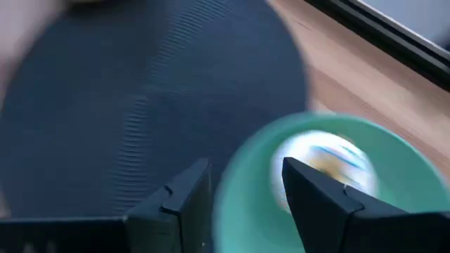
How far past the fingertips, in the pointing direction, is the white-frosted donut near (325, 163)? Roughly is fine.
8 cm
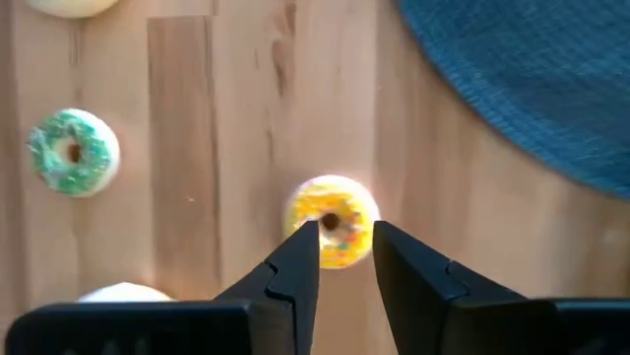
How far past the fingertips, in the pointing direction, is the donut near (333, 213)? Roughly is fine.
6 cm
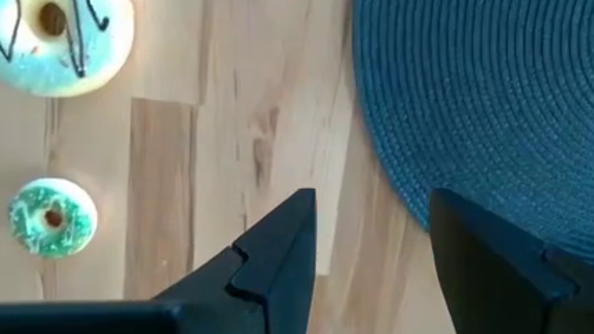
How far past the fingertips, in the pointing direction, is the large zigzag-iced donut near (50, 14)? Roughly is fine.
15 cm
